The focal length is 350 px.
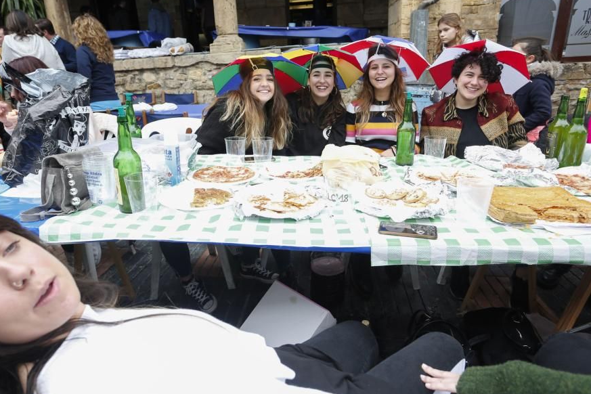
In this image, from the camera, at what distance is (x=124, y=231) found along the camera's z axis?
1439 millimetres

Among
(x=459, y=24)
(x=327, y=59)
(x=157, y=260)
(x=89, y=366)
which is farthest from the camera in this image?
(x=459, y=24)

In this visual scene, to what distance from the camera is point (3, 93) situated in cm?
411

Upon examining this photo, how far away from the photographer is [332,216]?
1.56 metres

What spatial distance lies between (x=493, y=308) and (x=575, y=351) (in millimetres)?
827

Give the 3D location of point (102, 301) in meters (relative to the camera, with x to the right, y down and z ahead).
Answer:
(-0.60, 0.32, 1.07)

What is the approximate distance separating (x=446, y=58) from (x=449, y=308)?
202 cm

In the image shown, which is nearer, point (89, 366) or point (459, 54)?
point (89, 366)

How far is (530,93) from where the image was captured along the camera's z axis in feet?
12.7

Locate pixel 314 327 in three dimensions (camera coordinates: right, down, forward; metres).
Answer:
(0.10, 0.66, 1.79)

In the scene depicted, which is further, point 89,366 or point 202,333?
point 202,333

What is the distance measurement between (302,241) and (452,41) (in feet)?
15.0

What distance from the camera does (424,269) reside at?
9.87ft

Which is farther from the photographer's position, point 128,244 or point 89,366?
point 128,244

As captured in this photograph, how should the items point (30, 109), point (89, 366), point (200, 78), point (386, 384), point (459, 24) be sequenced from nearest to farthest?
point (89, 366) < point (386, 384) < point (30, 109) < point (459, 24) < point (200, 78)

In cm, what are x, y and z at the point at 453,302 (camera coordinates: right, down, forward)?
(115, 77, 257)

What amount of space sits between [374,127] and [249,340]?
2418mm

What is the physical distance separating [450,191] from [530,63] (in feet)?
10.8

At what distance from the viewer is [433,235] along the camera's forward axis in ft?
4.39

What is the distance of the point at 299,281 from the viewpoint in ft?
9.37

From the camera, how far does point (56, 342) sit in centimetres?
81

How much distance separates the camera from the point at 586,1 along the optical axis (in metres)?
6.47

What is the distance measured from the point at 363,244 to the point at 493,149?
1.54 meters
